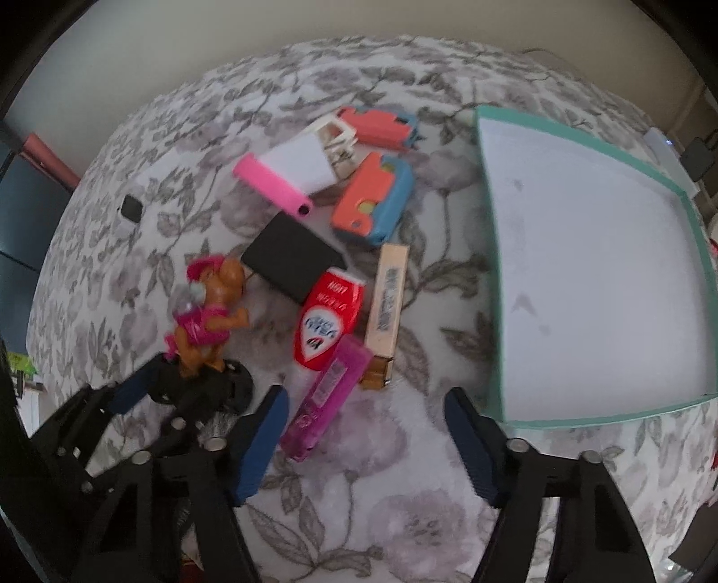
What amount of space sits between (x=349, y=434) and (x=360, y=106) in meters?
0.258

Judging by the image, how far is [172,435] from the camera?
92mm

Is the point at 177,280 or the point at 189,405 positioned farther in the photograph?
the point at 177,280

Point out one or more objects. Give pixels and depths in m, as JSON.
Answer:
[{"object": "purple case", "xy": [330, 397], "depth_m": 0.132}, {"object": "black box", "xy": [292, 257], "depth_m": 0.150}, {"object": "red tube", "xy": [327, 325], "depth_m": 0.135}, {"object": "empty teal-rimmed tray", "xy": [591, 276], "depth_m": 0.145}, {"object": "pink-rimmed white container", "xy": [292, 179], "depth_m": 0.153}, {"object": "beige box", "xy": [386, 309], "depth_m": 0.143}]

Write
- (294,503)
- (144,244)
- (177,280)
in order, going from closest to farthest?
(294,503)
(177,280)
(144,244)

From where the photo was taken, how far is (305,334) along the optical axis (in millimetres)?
138

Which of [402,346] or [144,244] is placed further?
[144,244]

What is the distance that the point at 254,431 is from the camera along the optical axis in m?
0.081

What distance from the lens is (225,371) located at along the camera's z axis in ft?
0.479

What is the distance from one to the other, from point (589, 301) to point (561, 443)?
0.096m

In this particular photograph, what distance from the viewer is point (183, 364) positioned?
134 millimetres

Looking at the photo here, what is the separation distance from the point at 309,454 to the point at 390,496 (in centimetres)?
5.4

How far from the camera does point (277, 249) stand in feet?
0.495

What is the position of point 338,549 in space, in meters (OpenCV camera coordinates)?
(-0.016, 0.148, 0.128)

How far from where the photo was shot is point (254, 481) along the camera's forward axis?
7.0 cm

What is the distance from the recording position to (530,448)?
68mm

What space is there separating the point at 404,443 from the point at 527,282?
123 millimetres

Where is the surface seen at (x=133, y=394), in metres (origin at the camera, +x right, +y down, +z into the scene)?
(-0.141, 0.048, 0.121)
